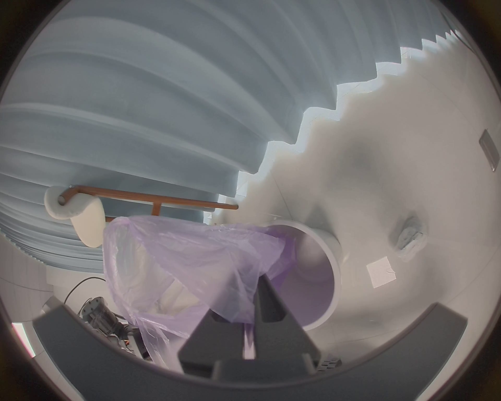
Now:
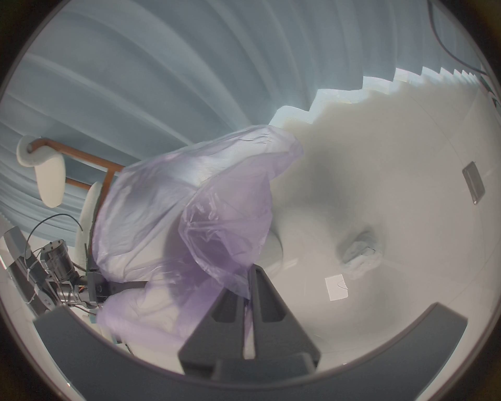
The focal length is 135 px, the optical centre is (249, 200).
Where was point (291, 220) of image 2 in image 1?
[343, 219]
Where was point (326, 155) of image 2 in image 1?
[363, 151]
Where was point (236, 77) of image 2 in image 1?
[266, 91]
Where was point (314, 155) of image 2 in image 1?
[351, 153]
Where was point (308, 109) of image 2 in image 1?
[334, 108]
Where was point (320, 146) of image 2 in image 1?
[355, 143]
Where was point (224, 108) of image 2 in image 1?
[256, 122]
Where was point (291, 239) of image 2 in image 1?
[346, 236]
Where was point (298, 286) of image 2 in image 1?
[359, 277]
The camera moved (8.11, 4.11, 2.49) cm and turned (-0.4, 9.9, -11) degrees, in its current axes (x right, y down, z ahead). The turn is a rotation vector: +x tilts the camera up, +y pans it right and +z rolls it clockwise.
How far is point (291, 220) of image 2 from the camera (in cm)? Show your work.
Match in image 1: (343, 219)
Lens distortion: too large to triangulate
Depth by eye ~ 35.8 cm
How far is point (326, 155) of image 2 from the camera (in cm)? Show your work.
Match in image 1: (363, 151)
Lens distortion: too large to triangulate
Depth by eye ~ 34.0 cm
